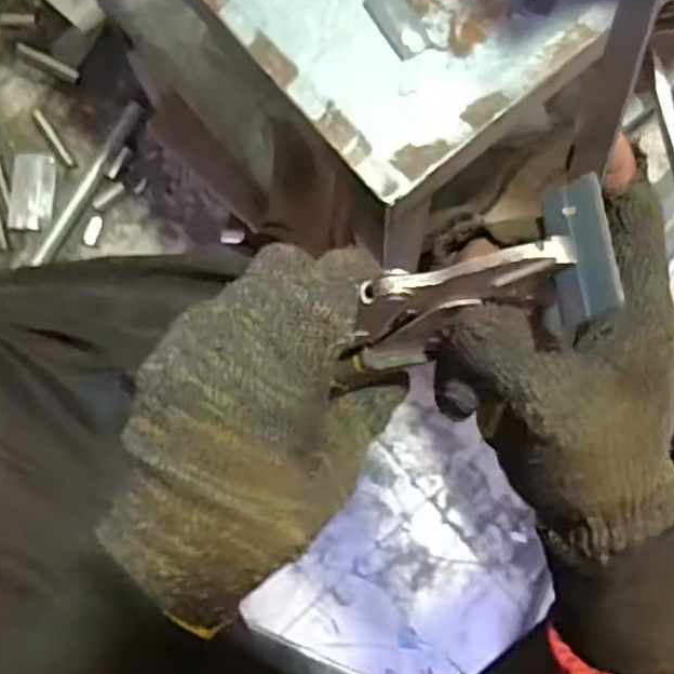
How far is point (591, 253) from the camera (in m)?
0.243
